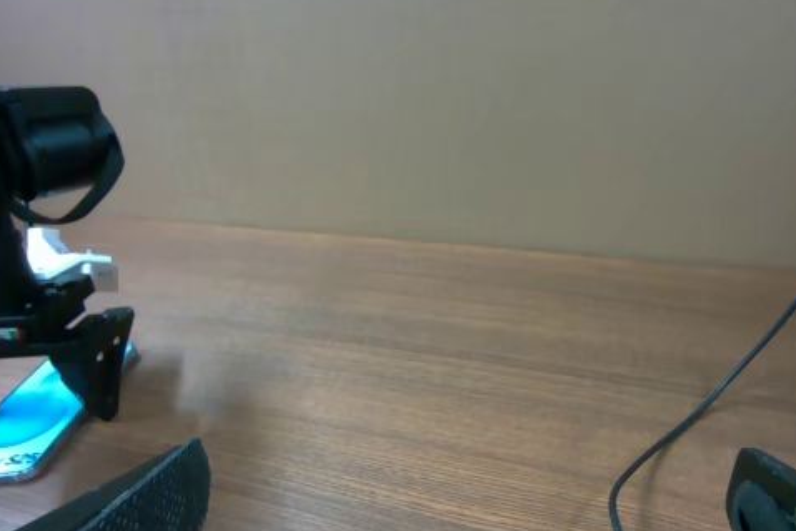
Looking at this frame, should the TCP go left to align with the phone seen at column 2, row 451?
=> yep
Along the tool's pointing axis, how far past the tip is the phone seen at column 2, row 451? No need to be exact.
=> Approx. 8 inches.
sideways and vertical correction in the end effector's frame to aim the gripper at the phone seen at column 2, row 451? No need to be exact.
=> Left: 12 inches, down: 7 inches.
